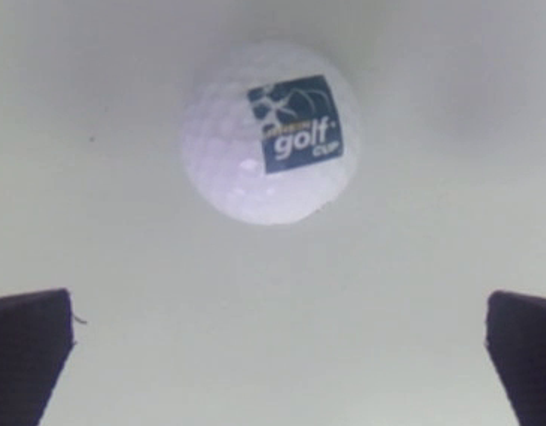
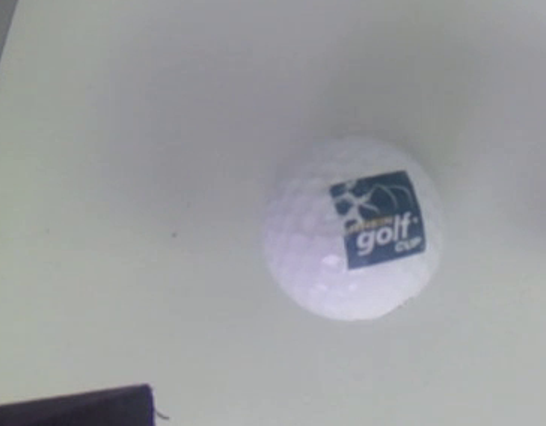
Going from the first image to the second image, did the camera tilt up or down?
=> up
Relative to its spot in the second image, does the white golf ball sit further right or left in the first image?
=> left
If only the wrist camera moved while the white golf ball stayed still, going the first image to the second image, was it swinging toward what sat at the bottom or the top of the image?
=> the top
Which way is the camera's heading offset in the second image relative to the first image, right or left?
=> left
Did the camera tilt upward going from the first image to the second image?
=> yes
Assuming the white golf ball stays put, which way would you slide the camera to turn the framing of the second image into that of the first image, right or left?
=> right
